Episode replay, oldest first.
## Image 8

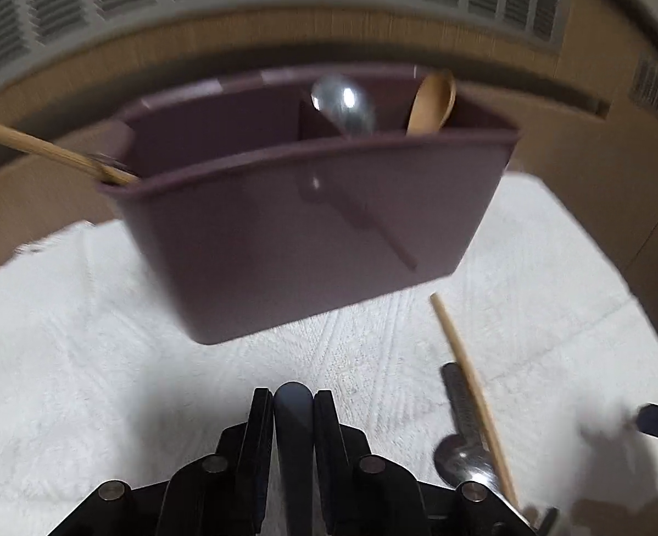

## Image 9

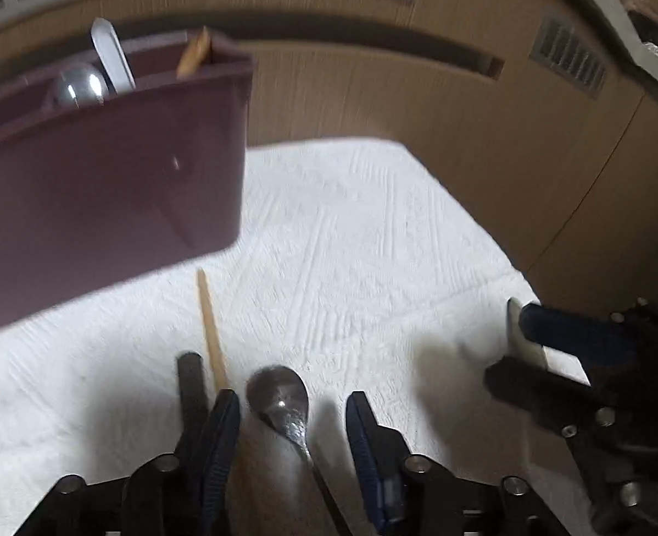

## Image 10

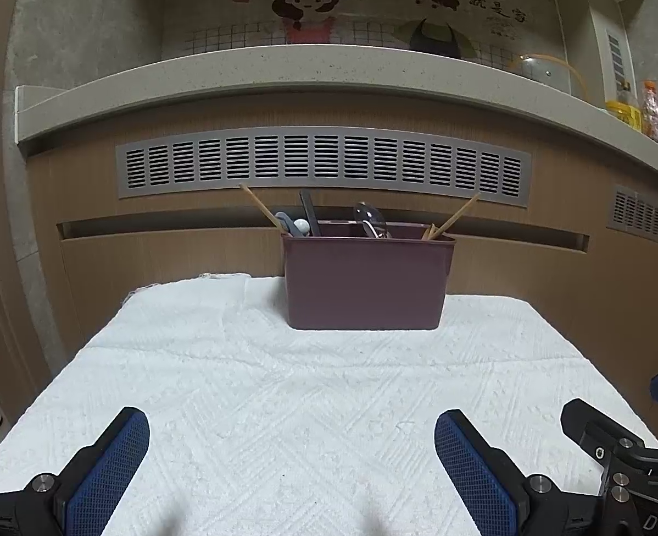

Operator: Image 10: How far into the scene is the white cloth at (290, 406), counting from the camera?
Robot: Estimated at 24.4 cm.
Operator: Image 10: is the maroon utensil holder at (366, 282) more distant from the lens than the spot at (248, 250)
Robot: no
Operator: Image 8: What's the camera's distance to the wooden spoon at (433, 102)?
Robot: I'd estimate 17.5 cm.
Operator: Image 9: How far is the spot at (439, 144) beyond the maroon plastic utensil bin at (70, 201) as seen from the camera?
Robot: 24.2 cm farther.
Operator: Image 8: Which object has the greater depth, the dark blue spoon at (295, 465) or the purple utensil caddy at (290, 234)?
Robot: the purple utensil caddy
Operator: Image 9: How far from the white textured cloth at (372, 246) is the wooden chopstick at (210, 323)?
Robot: Straight line: 10.8 cm.
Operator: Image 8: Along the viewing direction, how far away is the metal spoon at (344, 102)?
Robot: The metal spoon at (344, 102) sits about 16.0 cm away.
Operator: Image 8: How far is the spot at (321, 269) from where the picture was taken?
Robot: Depth: 15.5 cm.
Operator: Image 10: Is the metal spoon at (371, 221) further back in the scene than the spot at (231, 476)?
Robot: yes
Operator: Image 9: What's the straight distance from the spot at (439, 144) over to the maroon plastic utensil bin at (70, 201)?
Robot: Roughly 35.0 cm in a straight line.
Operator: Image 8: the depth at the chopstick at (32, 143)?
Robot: I'd say 6.4 cm.
